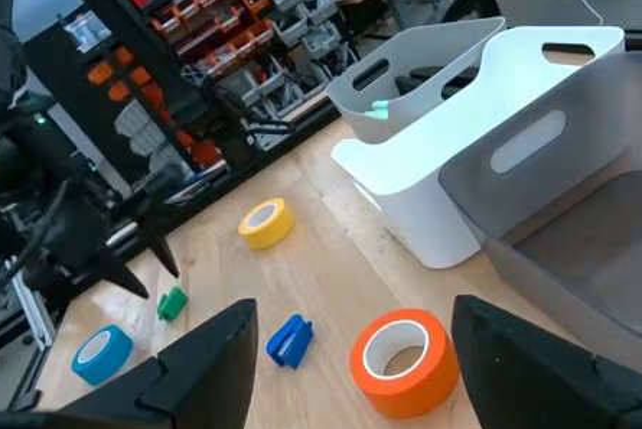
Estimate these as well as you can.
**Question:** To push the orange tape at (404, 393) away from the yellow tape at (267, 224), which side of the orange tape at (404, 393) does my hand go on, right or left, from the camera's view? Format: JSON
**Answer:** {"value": "left"}

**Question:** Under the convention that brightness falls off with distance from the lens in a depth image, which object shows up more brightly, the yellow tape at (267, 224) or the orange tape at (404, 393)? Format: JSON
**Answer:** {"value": "the orange tape"}

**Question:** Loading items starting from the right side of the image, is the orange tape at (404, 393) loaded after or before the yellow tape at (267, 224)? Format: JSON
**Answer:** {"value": "before"}

